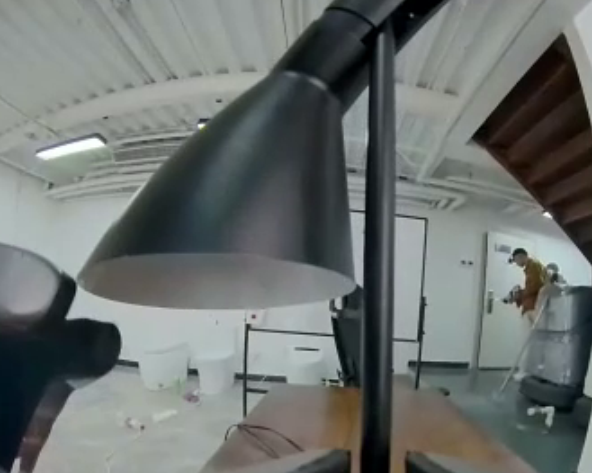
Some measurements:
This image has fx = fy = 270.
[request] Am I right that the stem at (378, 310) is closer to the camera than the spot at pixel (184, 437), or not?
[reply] yes
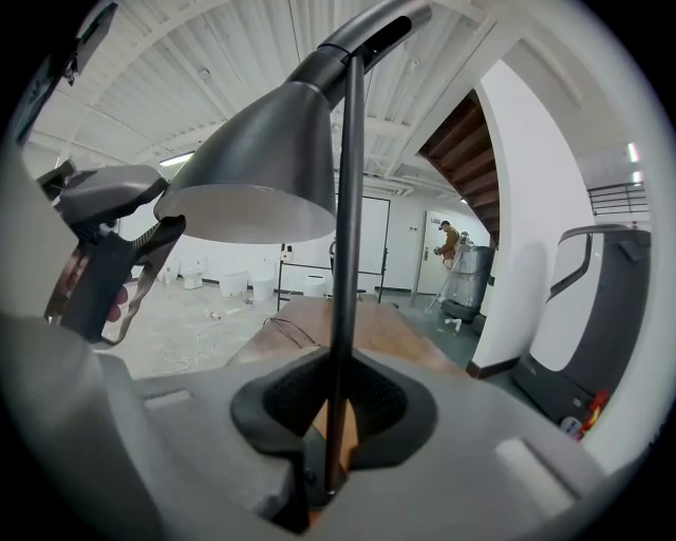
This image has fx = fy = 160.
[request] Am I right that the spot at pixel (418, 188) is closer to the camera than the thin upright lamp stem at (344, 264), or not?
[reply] no
